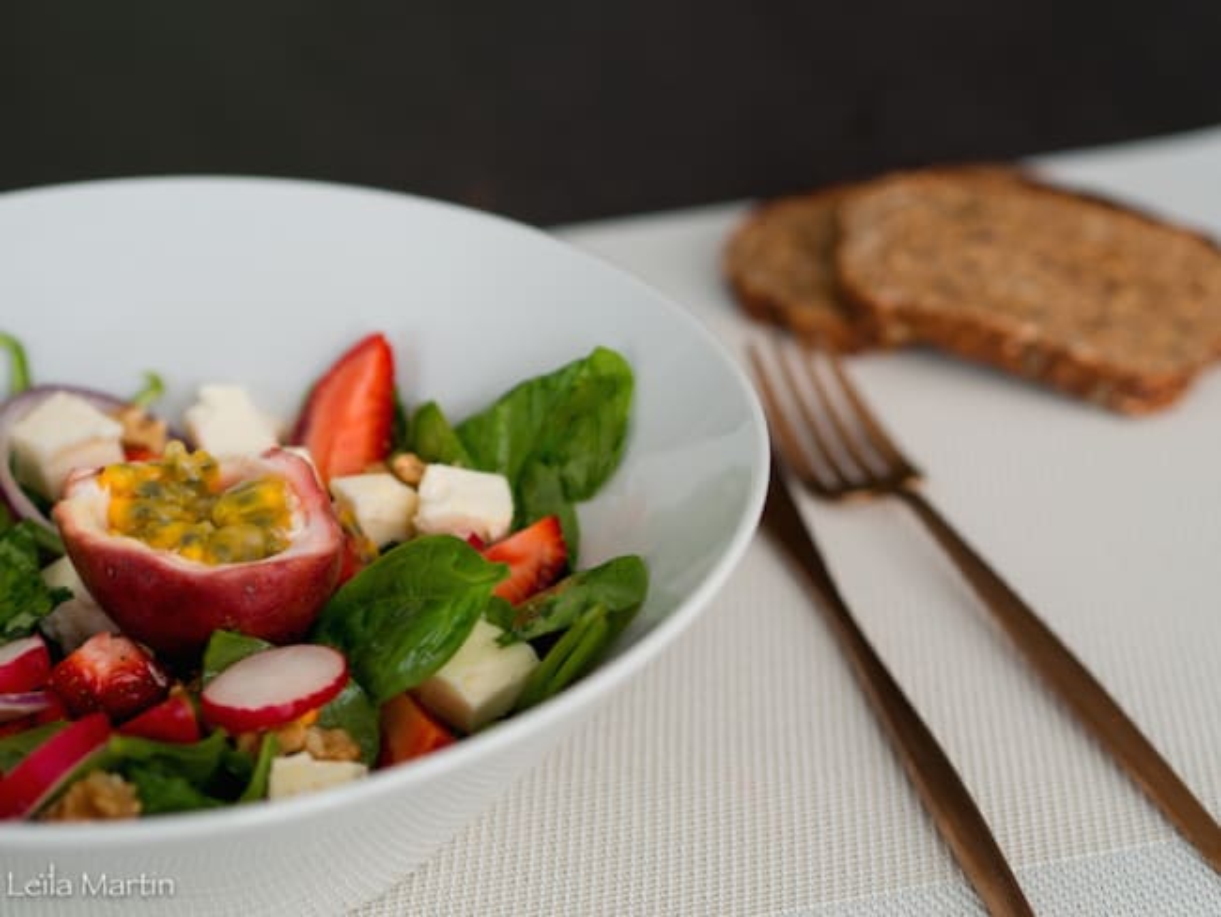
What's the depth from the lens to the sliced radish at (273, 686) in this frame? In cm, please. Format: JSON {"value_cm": 37.7}
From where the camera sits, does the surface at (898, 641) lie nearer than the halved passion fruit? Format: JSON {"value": false}
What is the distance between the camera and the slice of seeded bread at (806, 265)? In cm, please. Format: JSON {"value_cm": 63.3}
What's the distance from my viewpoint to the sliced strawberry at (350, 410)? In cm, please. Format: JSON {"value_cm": 46.4}
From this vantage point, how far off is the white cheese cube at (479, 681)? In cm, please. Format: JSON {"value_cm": 38.9}
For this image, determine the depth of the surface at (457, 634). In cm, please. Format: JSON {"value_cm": 38.7}
